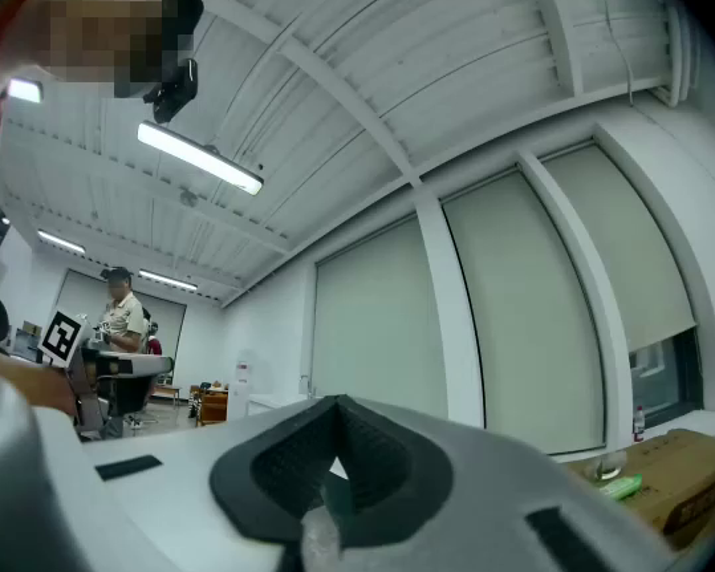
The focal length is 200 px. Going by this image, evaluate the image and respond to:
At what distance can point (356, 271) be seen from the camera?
226.4 centimetres

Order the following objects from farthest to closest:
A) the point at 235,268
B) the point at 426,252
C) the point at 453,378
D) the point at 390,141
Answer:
the point at 235,268 > the point at 426,252 > the point at 390,141 > the point at 453,378

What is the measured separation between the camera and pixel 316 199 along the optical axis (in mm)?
2186

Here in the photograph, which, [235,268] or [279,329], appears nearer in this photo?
[279,329]

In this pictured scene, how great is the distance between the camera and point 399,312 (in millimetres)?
1752

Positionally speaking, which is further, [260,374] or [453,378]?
[260,374]

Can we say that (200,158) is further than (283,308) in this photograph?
No

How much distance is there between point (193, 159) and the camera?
115.7 cm

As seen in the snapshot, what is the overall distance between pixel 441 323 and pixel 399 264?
74.3cm

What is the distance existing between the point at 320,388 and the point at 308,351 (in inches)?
18.25

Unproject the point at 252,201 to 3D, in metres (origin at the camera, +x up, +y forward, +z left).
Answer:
(1.032, 2.107, 1.217)

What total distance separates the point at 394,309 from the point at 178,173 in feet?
8.846

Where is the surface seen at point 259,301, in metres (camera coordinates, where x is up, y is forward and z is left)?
(-0.279, 3.416, 1.806)

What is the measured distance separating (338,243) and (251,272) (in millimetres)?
2299

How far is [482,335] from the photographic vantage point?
4.185ft

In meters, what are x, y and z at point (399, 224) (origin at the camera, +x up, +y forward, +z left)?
(0.636, 2.060, -0.446)

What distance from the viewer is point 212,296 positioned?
476.6 cm

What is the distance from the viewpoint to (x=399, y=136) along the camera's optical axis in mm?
1537

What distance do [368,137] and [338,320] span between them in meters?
1.830

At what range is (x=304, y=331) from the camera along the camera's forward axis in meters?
2.317

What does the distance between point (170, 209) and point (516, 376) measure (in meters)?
3.968

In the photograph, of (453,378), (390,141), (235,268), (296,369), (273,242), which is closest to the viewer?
(453,378)

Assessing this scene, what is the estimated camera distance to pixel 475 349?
1.176 meters
